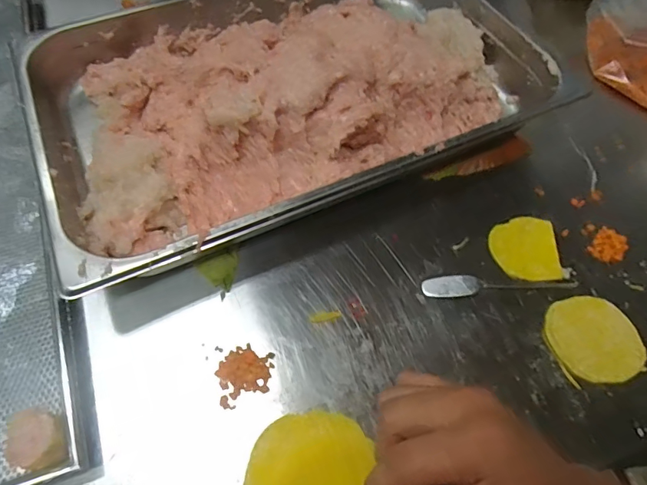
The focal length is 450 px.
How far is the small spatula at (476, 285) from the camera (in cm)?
40.7
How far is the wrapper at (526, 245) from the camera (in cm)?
42.5
